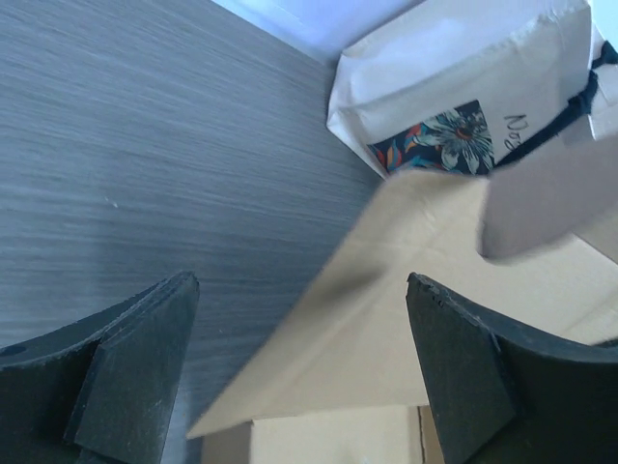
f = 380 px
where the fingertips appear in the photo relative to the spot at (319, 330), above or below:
above
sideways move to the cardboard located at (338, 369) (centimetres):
right: 1.9
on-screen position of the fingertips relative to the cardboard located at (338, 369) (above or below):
above
